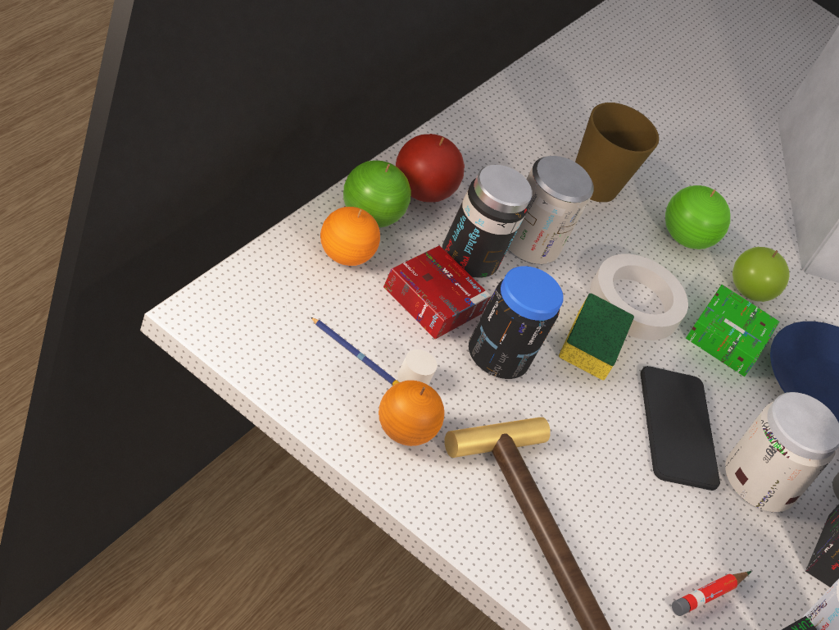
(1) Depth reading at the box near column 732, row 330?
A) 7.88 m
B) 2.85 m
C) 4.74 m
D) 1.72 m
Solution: D
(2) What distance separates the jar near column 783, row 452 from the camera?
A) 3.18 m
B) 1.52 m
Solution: B
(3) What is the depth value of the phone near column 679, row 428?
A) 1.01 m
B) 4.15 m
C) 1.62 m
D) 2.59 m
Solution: C
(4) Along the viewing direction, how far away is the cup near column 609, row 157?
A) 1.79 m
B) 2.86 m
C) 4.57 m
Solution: A
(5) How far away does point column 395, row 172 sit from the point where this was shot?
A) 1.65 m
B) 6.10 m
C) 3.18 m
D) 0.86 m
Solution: A
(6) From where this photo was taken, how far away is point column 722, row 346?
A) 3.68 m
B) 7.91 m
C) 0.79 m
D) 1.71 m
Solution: D
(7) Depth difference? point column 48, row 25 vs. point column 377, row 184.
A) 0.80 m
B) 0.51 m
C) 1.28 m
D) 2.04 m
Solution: C
